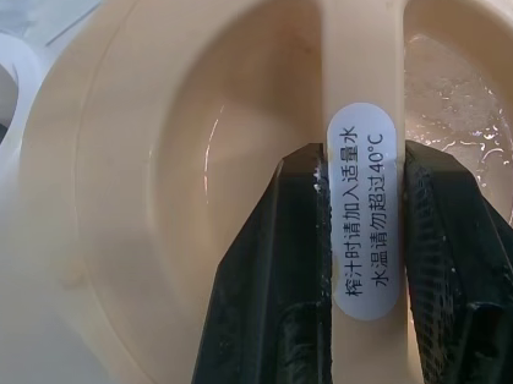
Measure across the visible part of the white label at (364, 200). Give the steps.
Real size ≈ 4.0 cm
Edges: (361, 103), (369, 320)
Size in pixels = √((369 − 361)² + (320 − 103)²) = 217 px
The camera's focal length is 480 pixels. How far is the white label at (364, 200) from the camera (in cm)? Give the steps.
Distance from the camera = focal length × real size ÷ size in pixels = 480 × 4.0 ÷ 217 = 8.8 cm
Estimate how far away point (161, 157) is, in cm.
9.9
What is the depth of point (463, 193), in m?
0.076
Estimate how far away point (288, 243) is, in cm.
6.8
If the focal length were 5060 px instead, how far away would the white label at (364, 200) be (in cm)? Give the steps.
Distance from the camera = focal length × real size ÷ size in pixels = 5060 × 4.0 ÷ 217 = 93.3 cm
